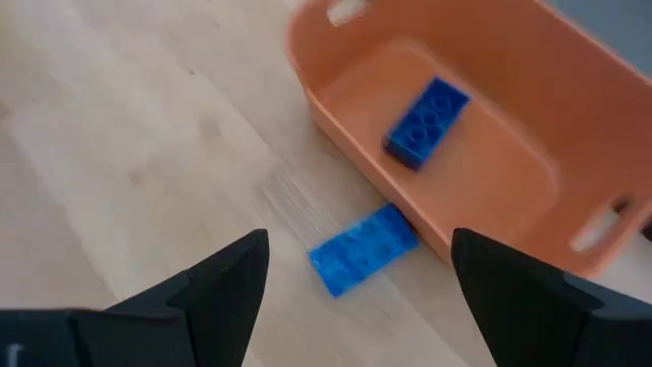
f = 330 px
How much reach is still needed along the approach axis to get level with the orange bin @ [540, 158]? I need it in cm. about 13.5 cm
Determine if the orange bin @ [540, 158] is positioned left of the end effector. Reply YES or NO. NO
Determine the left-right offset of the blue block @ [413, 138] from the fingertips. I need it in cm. 4.8 cm right
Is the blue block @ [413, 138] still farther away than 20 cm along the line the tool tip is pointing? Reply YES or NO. NO
